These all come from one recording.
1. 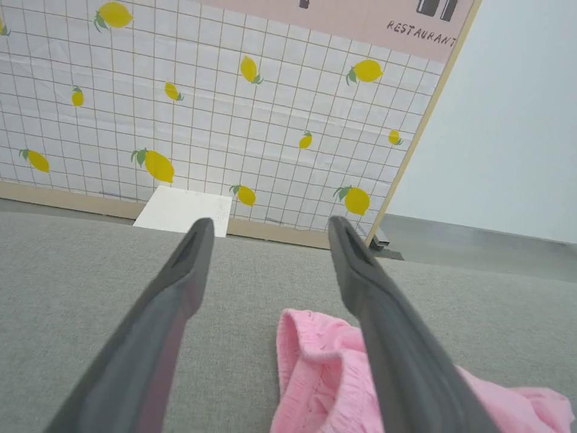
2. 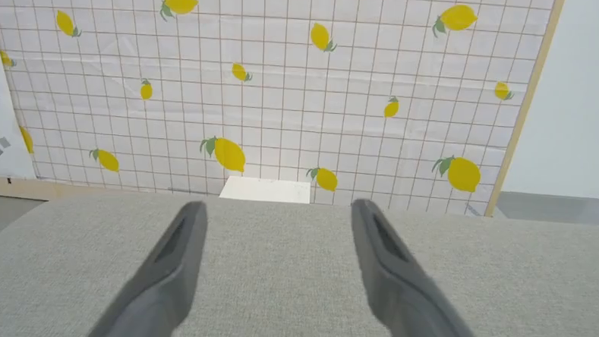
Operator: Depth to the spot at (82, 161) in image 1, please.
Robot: 0.75 m
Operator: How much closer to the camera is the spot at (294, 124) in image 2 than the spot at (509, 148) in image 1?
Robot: 0.16 m
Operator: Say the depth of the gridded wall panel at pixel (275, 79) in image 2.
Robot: 0.86 m
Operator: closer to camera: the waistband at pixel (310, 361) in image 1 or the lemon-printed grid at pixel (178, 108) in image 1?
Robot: the waistband
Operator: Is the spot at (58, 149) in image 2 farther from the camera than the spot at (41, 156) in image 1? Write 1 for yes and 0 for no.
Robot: 1
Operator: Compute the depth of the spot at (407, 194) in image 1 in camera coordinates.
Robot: 1.14 m
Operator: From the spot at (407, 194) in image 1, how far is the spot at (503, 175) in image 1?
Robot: 0.36 m
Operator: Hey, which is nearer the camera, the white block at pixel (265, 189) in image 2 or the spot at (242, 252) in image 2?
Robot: the spot at (242, 252) in image 2
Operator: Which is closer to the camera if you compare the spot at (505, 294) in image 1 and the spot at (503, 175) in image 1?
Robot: the spot at (505, 294) in image 1
